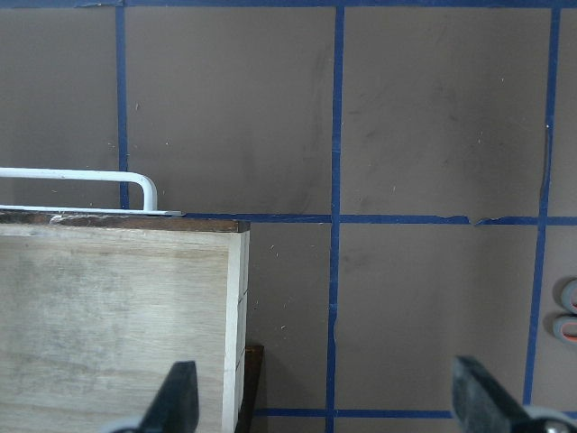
Which is farther out, the point at (185, 147) or the point at (120, 321)? Return JSON.
Answer:
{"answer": "point at (185, 147)"}
camera to the point at (342, 62) distance pls
Measure in mm. Return JSON.
Answer:
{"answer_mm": 463}
How far away from the viewer does the point at (407, 217) sit? Measure in mm. Return JSON.
Answer:
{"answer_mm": 482}
What distance separates the point at (123, 80) from the camera? Measure in mm. Return JSON.
Answer:
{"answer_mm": 469}
